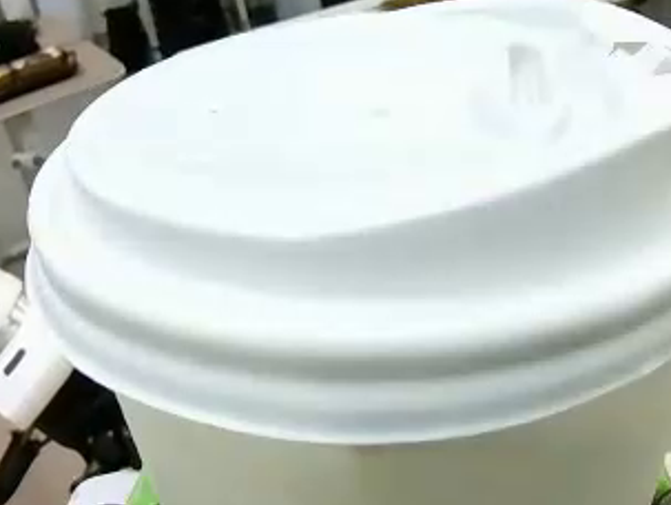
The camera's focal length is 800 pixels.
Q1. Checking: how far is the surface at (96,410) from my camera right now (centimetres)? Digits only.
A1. 55.7

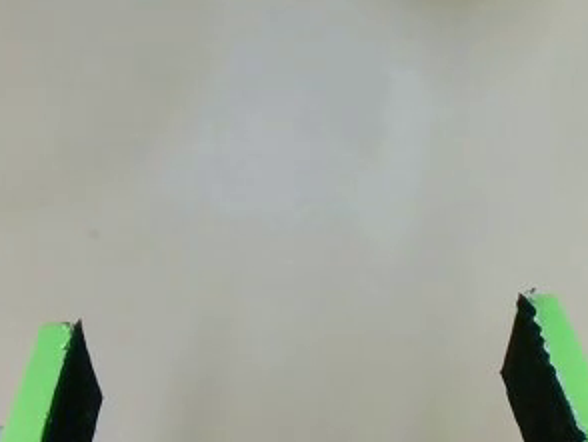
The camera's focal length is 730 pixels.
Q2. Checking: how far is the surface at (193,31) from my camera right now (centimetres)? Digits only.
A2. 34.4

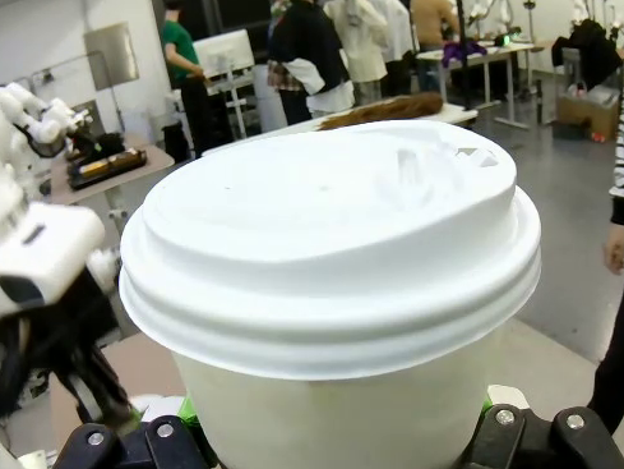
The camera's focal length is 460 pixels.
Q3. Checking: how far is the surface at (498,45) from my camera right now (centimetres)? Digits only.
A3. 415.0

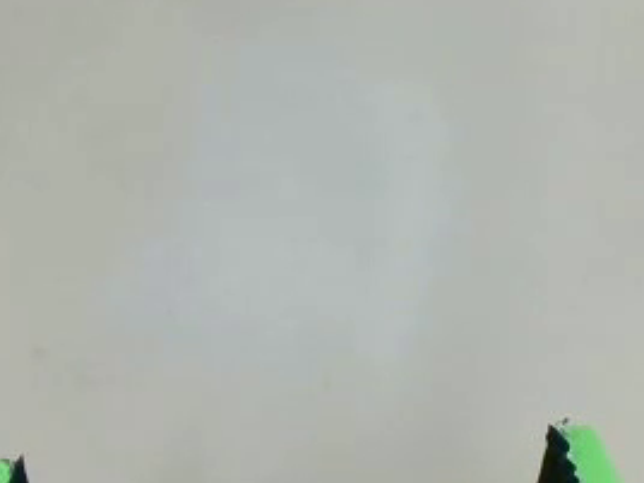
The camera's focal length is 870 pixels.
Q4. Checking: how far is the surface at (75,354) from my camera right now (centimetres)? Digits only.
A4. 33.2

